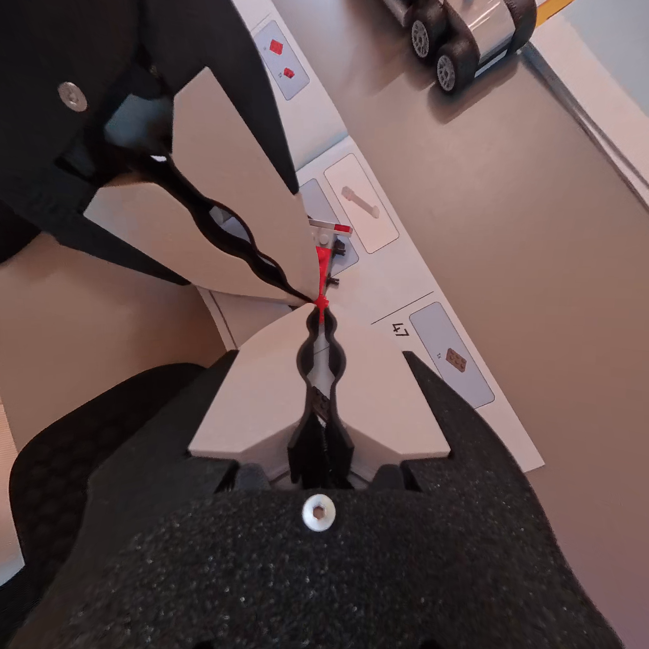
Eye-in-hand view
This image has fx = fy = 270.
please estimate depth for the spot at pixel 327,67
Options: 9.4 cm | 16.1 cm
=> 16.1 cm
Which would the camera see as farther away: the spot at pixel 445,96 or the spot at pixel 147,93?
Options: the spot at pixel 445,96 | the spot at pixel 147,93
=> the spot at pixel 445,96
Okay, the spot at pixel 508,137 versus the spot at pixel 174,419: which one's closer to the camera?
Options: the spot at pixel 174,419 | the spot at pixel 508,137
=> the spot at pixel 174,419
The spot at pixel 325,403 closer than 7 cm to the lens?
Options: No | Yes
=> No
